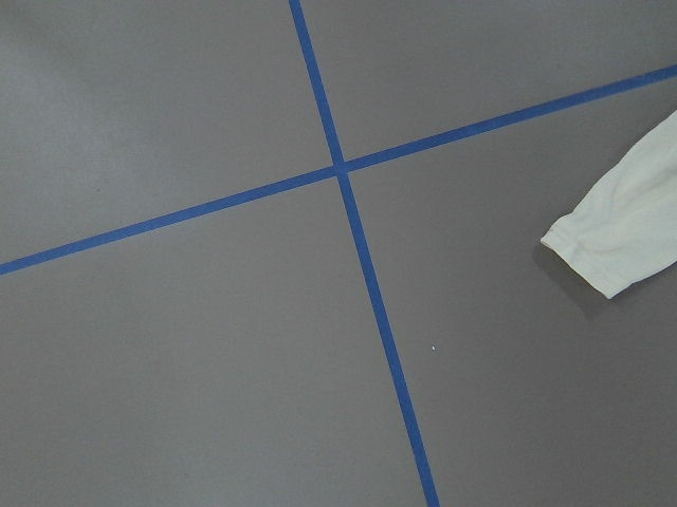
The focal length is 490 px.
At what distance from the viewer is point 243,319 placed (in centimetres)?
43.7

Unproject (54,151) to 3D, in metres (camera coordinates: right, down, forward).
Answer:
(-0.274, -0.101, 0.474)

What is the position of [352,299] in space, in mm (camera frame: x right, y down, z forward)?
(12, 37, 426)

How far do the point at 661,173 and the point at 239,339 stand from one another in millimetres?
379

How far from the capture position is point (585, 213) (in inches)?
15.79

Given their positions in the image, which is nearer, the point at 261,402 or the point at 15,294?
the point at 261,402

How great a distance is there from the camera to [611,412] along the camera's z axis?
393 mm

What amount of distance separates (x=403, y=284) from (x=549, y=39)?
9.76 inches

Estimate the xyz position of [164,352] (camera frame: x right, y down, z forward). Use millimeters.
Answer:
(-157, 86, 443)

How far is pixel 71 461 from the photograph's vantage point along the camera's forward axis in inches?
17.54

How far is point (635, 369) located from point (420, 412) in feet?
0.57

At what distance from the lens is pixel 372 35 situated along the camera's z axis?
0.45m

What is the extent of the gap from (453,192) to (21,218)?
40.7cm

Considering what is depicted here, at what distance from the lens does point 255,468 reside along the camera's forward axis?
1.392ft

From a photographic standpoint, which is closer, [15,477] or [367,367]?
[367,367]

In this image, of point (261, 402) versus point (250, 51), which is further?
point (250, 51)

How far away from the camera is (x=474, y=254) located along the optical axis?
417 millimetres

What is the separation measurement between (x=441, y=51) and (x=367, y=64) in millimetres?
66

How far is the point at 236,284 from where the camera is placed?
1.444 feet

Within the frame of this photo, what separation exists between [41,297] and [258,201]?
0.23m

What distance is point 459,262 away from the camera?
41.8 cm
